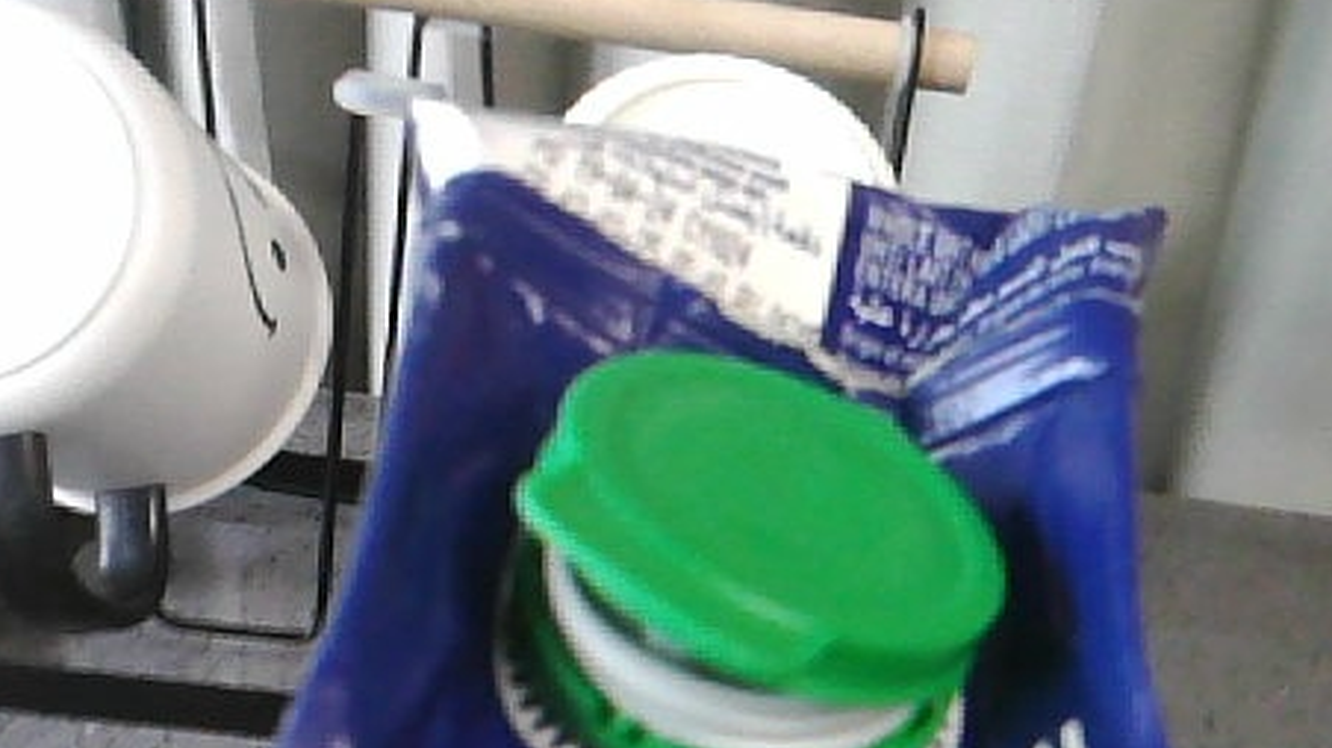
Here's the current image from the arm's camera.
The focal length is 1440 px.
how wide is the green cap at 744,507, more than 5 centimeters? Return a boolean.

false

